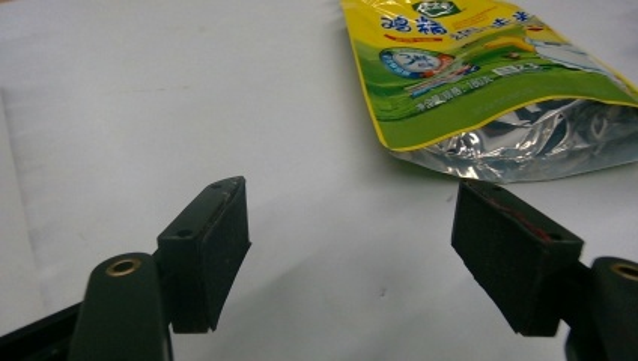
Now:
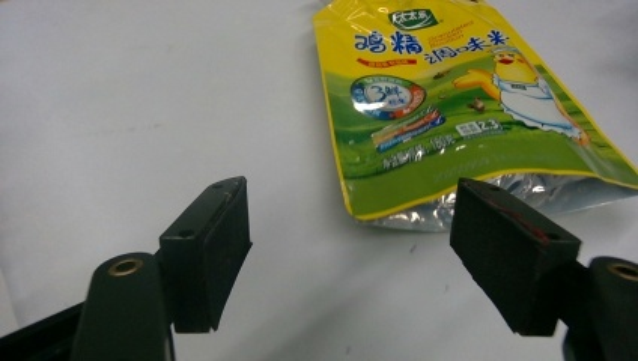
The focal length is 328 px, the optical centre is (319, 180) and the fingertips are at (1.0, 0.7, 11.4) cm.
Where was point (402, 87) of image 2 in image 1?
[430, 56]
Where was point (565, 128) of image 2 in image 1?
[607, 73]
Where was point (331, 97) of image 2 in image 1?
[361, 60]
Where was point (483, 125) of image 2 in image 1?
[521, 67]
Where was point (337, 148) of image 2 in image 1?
[369, 97]
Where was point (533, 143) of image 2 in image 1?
[577, 80]
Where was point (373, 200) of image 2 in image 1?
[409, 136]
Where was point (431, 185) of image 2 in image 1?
[470, 118]
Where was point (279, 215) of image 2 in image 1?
[306, 165]
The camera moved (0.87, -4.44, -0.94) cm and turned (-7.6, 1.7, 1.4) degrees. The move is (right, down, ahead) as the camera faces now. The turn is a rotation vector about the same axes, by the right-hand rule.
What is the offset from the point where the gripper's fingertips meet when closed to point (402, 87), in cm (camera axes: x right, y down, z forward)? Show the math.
Match in image 1: (430, 56)
Lens distortion: small
With the camera's turn undone = (430, 56) rotated by (7.6, -1.7, -1.4) degrees = (422, 2)
Shift in y = 2 − 87 = -85 px
Pixels from centre = 2 − 180 = -178 px
Depth = (focal length × move down − pixels from centre × move ahead) / shift = (328 × (-4.44) − (-178) × (-0.94)) / (-85) = (-1456.32 − 167.32) / (-85) = -1623.64 / (-85) = 19.1 cm
Right of the camera = (x − centre x) × depth / focal length = (402 − 319) × 19.1 / 328 = 4.8 cm
Down from the camera = (y − centre y) × depth / focal length = (87 − 180) × 19.1 / 328 = -5.4 cm
From the fingertips = (right, down, depth) − fingertips = (4.8, -5.4, 19.1) − (1.0, 0.7, 11.4) = (3.8, -6.1, 7.7) cm
If I closed now, would that point be between the fingertips? no
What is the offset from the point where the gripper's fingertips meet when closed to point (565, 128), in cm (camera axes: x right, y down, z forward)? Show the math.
Match in image 1: (607, 73)
Lens distortion: small
With the camera's turn undone = (607, 73) rotated by (7.6, -1.7, -1.4) degrees = (602, 19)
Shift in y = 19 − 128 = -109 px
Pixels from centre = 19 − 180 = -161 px
Depth = (focal length × move down − pixels from centre × move ahead) / shift = (328 × (-4.44) − (-161) × (-0.94)) / (-109) = (-1456.32 − 151.34) / (-109) = -1607.66 / (-109) = 14.7 cm
Right of the camera = (x − centre x) × depth / focal length = (565 − 319) × 14.7 / 328 = 11.0 cm
Down from the camera = (y − centre y) × depth / focal length = (128 − 180) × 14.7 / 328 = -2.3 cm
From the fingertips = (right, down, depth) − fingertips = (11.0, -2.3, 14.7) − (1.0, 0.7, 11.4) = (10.0, -3.0, 3.3) cm
If I closed now, would that point be between the fingertips? no
